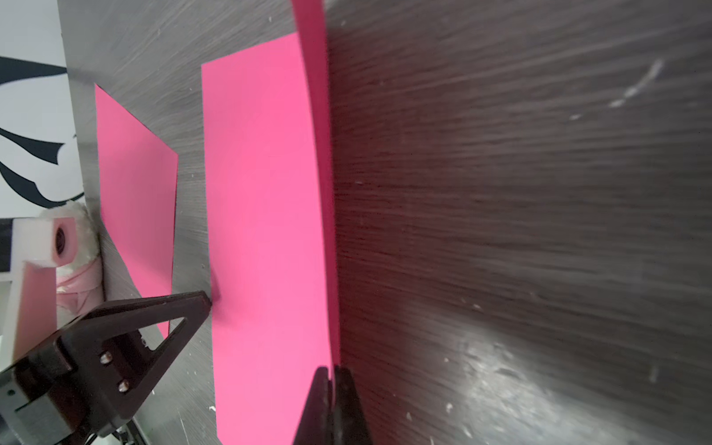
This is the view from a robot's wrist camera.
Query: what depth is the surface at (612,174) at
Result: 8.1 cm.
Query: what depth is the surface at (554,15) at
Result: 8.3 cm.
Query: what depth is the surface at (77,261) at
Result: 47.1 cm.
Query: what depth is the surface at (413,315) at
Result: 12.6 cm.
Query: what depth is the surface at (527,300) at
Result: 9.9 cm.
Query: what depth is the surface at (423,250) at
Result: 11.9 cm.
